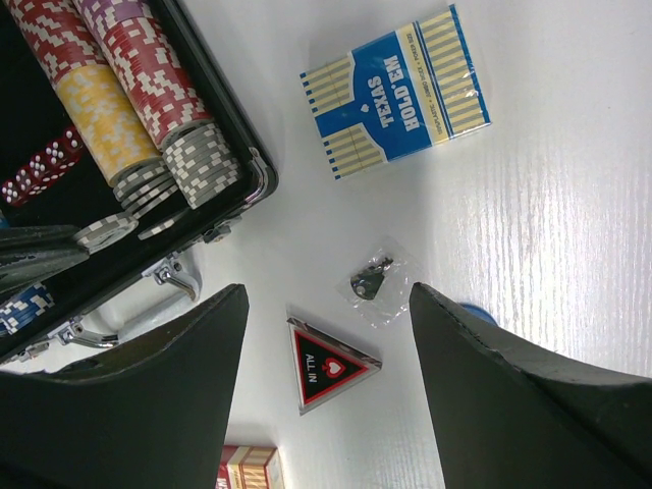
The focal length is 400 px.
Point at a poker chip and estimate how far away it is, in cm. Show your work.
Position in the image: (109, 229)
Edge pixels: (81, 245), (133, 217)
Size in the image = √((133 - 81)² + (245 - 217)²) = 59 px
Physical size ≈ 2.9 cm
Depth = focal length · physical size / size in the image = 400 · 2.9 / 59 = 19.7 cm
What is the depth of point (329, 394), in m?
0.275
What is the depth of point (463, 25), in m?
0.222
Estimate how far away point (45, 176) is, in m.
0.281
